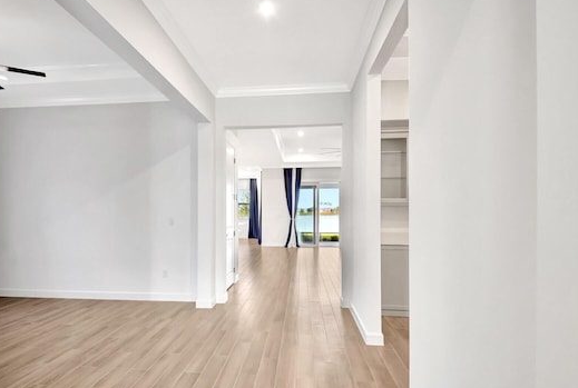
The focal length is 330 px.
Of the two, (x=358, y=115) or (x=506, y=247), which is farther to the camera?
(x=358, y=115)

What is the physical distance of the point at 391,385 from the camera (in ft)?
7.66

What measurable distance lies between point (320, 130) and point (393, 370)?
523 centimetres

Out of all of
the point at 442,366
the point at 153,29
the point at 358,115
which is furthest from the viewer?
the point at 358,115

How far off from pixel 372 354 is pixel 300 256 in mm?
6150

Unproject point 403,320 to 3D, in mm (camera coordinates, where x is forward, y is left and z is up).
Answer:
(3754, -1288, -1442)

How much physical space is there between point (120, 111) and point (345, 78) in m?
3.09

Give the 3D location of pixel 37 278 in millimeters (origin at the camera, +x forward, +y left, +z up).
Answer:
(4459, 3622, -1216)

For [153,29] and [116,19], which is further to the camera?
[153,29]

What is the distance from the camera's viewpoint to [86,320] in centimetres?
357

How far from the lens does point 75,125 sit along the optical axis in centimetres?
451

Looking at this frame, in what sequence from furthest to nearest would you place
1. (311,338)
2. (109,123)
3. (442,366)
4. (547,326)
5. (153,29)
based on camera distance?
(109,123)
(311,338)
(153,29)
(442,366)
(547,326)

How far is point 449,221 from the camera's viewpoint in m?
1.42

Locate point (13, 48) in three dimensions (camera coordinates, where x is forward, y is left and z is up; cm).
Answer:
(347, 302, 160)

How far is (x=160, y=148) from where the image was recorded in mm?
4500

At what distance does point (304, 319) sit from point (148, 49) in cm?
308

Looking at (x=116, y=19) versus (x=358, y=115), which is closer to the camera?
(x=116, y=19)

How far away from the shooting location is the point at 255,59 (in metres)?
3.58

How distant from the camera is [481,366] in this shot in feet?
3.78

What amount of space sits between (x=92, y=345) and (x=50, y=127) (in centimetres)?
328

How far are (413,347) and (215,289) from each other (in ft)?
9.96

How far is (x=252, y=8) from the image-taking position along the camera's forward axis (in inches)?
105

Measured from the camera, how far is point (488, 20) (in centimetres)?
113
